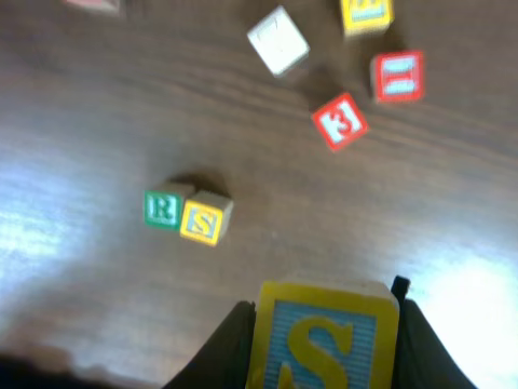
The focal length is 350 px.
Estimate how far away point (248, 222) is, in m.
0.309
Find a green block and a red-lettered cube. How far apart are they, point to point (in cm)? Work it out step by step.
Green block: pixel (163, 199), depth: about 27.6 cm
Red-lettered cube: pixel (338, 118), depth: about 25.0 cm
Offset across the image: about 14.8 cm
Depth offset = 27.6 - 25.0 = 2.6 cm
Straight-line distance = sqrt(offset across the image^2 + depth offset^2) = sqrt(14.8^2 + 2.6^2) = 15.0 cm
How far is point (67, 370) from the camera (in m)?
0.370
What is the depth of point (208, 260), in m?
0.322
